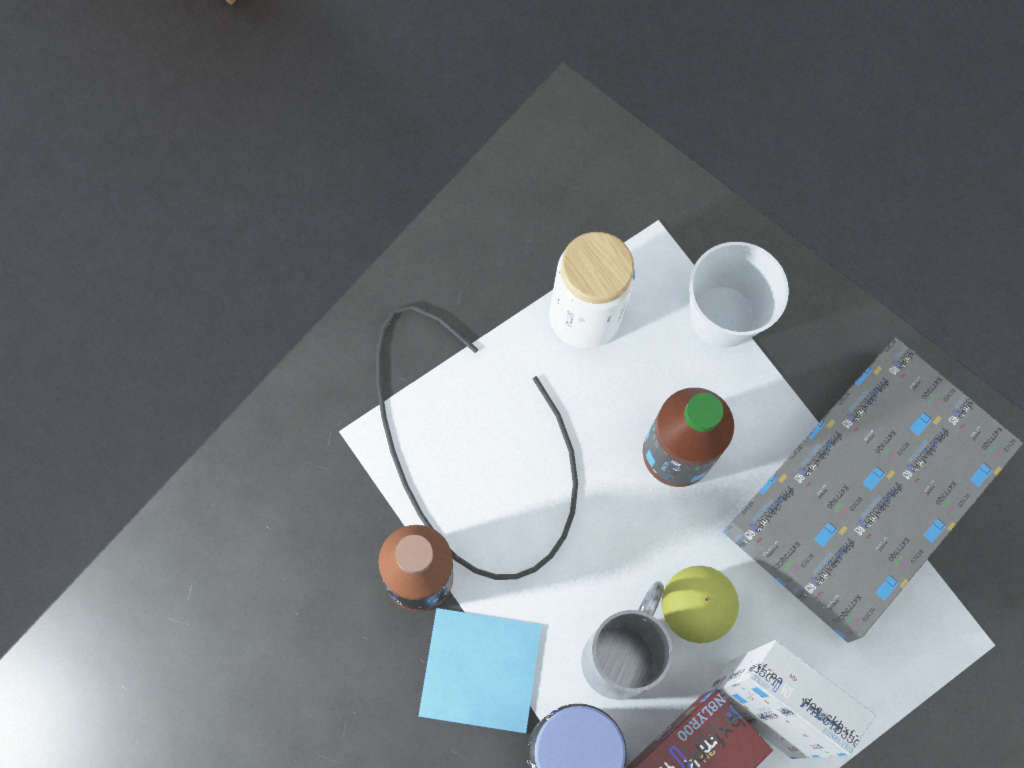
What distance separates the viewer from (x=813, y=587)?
46.10 inches

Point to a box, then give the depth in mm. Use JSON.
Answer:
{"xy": [793, 703], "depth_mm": 1007}

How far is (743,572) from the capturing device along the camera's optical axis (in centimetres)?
122.1

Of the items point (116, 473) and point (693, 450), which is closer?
point (693, 450)

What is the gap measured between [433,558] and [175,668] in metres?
0.27

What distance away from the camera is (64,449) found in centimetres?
219.7

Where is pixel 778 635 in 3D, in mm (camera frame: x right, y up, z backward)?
(239, -225, -1206)

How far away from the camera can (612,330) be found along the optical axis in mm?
1245

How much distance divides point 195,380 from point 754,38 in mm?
1171

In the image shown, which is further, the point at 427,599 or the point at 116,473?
the point at 116,473

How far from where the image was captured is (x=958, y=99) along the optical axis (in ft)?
7.98

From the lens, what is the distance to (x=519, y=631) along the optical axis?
1.20 m

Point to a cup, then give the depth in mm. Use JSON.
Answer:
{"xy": [736, 293], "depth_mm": 1293}

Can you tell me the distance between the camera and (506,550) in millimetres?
1220

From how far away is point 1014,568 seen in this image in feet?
4.04

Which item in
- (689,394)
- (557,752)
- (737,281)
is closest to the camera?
(557,752)

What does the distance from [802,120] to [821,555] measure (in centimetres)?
140.2

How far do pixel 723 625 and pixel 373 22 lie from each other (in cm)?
160.4

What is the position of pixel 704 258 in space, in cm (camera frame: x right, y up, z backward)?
(17.5, 11.4, -122.5)
